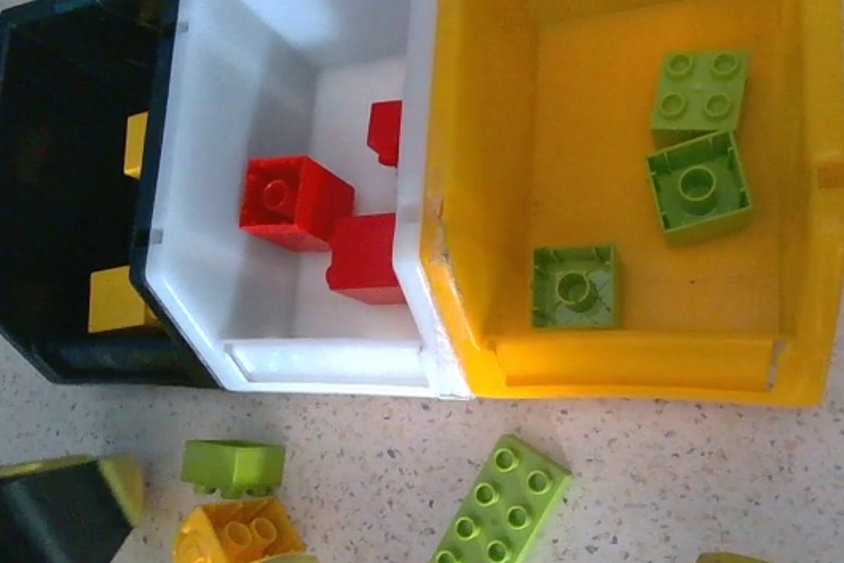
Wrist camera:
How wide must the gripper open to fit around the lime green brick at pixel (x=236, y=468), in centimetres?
2.5 centimetres or so.
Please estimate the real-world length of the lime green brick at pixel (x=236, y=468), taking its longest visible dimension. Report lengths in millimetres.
42 millimetres, roughly.
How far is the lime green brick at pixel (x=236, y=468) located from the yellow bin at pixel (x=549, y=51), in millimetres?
Roughly 230 millimetres in a straight line.
